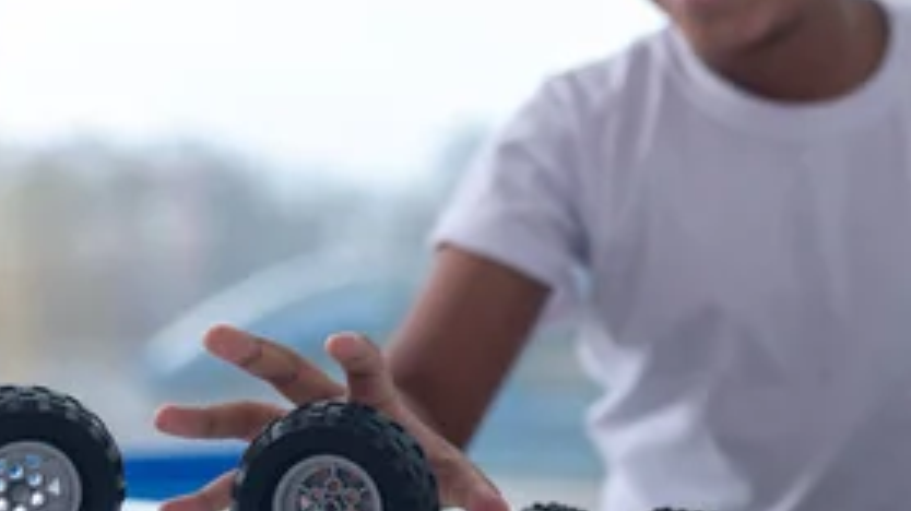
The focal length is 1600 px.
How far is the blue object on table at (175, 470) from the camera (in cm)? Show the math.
Edge pixels: (122, 461), (241, 456)
Physical span ≈ 9.8 cm
Span in pixels = √((241 − 122)² + (461 − 456)²) = 119 px
Depth = focal length × physical span ÷ span in pixels = 1600 × 9.8 ÷ 119 = 131.8 cm
